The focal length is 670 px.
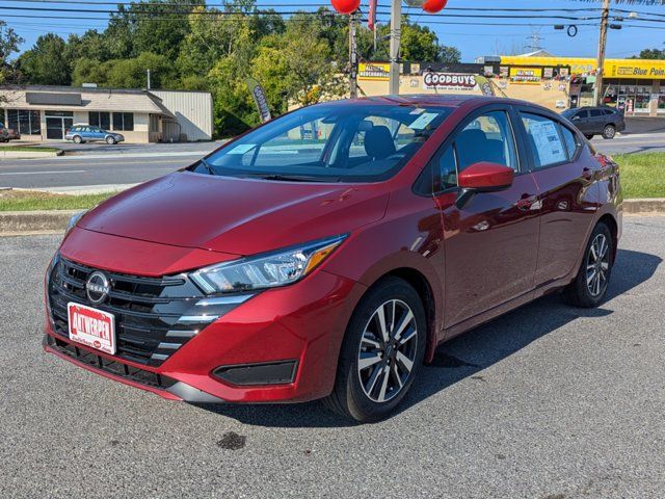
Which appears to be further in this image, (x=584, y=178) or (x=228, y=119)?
(x=228, y=119)

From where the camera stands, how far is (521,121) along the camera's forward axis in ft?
15.1

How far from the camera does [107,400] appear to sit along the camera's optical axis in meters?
3.60

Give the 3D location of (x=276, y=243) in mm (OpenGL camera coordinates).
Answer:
(-245, 25, -2965)

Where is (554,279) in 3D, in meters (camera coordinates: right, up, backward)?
(1.59, -0.21, -4.83)

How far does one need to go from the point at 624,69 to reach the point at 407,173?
7280 cm

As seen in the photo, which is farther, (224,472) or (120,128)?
(120,128)

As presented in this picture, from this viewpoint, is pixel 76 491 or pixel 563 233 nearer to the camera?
pixel 76 491

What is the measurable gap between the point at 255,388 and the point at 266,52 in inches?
2484

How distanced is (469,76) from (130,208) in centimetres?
5684

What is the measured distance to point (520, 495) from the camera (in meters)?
2.76

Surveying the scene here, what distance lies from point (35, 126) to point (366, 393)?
55.6m

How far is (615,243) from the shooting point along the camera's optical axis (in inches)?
227

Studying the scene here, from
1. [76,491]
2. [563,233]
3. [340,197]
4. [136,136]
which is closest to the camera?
[76,491]

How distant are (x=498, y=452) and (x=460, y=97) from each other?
2.38 meters

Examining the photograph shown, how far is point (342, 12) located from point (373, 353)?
614 inches

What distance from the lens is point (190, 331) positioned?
2873 mm

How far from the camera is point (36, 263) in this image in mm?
6539

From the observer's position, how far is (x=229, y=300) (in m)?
2.86

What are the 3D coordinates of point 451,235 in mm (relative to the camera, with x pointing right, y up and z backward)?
(648, 76, -3668)

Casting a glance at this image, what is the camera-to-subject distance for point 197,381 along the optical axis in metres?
2.91

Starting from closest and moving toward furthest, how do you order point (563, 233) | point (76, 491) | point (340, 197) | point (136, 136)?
point (76, 491)
point (340, 197)
point (563, 233)
point (136, 136)

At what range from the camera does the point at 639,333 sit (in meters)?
4.89
